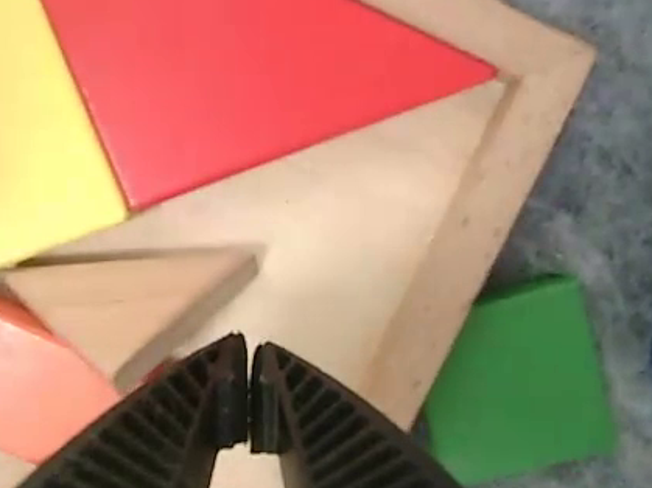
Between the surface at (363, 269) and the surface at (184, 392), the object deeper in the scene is the surface at (363, 269).
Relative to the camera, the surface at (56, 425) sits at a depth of 13.4 centimeters.
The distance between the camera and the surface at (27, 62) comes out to 12.2 centimeters.
